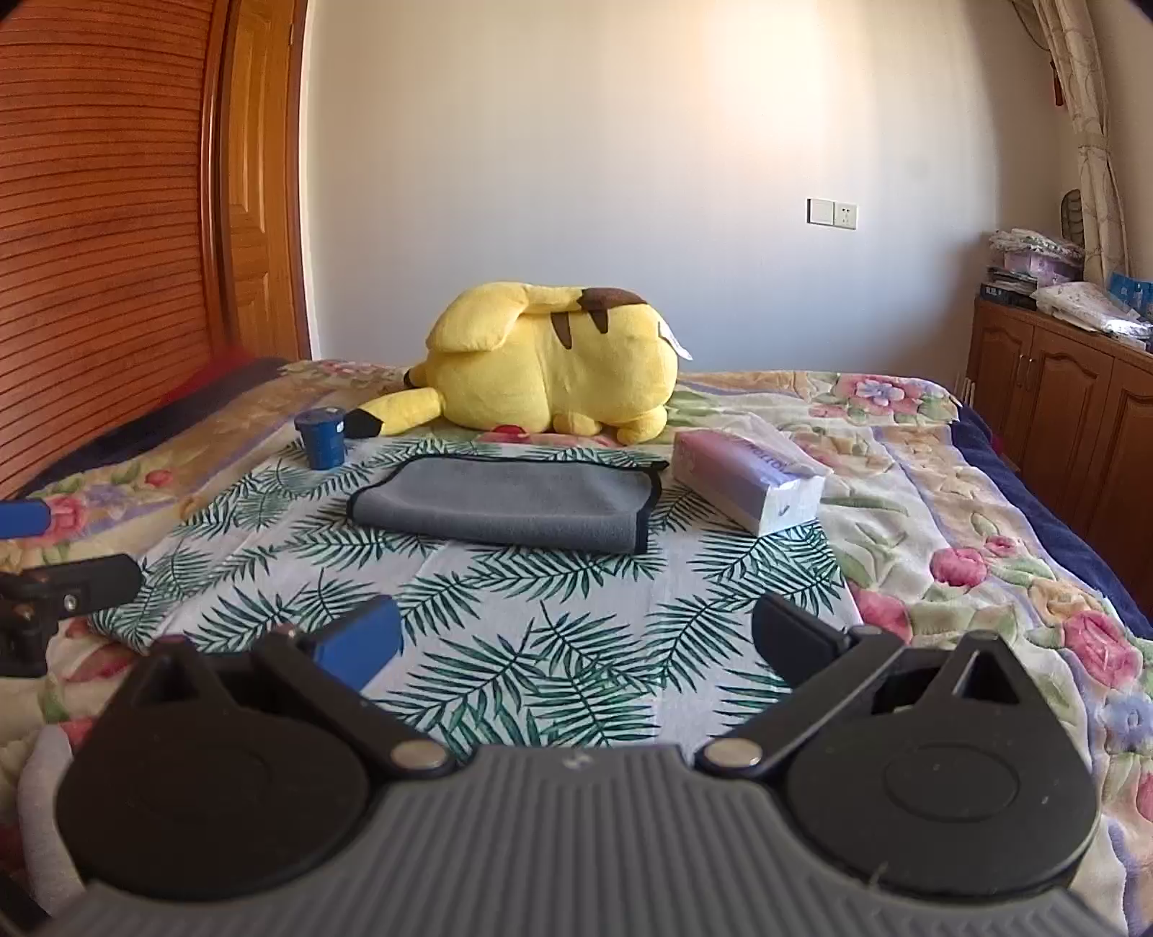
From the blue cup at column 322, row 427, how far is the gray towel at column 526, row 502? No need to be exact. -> 29 centimetres
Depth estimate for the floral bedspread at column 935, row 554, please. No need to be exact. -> 48 centimetres
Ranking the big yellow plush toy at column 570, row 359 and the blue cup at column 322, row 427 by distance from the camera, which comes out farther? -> the big yellow plush toy
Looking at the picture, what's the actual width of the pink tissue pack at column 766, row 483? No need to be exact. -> 10 centimetres
